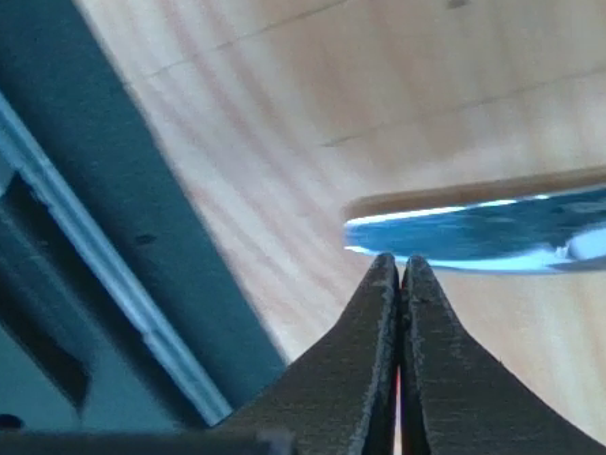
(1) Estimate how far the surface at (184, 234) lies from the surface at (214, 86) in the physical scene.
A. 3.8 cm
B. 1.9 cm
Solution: A
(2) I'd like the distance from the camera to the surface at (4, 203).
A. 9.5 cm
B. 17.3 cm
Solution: B
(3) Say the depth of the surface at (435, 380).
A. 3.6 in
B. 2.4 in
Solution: A
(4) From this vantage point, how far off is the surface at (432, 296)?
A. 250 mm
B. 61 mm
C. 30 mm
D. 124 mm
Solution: D
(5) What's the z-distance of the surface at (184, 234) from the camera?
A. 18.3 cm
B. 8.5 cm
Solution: A
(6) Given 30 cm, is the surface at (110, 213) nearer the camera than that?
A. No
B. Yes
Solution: B
